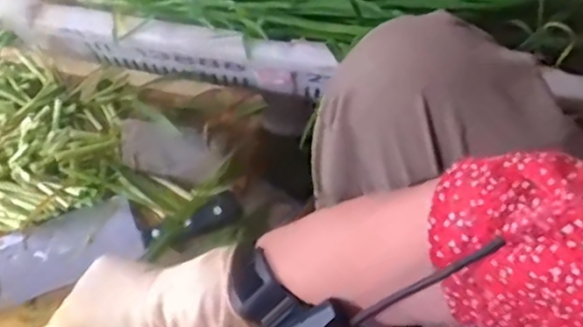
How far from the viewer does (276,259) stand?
44.8cm

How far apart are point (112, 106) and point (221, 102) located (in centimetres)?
11.6

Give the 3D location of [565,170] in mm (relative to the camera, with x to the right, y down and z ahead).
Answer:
(137, 4, 345)

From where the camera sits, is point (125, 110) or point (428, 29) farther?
point (125, 110)

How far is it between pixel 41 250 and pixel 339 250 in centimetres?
37.6

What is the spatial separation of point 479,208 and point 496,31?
0.317 m

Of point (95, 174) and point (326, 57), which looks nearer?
point (326, 57)

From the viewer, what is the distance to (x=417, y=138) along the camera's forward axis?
46.5 centimetres

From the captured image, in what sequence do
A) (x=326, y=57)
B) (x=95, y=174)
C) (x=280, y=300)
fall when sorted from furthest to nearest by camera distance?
1. (x=95, y=174)
2. (x=326, y=57)
3. (x=280, y=300)

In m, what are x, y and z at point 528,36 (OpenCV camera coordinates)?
(0.210, -0.113, 0.612)

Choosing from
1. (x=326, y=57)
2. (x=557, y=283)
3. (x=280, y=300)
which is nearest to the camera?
(x=557, y=283)

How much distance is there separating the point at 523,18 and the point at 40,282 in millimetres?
524

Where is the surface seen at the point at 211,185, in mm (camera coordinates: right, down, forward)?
(-81, 22, 684)

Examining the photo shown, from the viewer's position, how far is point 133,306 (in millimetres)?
480

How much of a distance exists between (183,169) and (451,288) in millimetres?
366

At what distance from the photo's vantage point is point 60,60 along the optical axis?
28.98 inches

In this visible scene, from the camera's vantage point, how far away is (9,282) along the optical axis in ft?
2.197

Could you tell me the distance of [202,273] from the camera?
18.52 inches

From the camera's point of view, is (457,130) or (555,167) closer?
(555,167)

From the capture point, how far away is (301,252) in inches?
17.43

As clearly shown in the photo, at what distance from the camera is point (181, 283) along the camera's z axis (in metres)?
0.475

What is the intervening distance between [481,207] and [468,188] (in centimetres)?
1.5

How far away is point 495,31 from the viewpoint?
24.54 inches
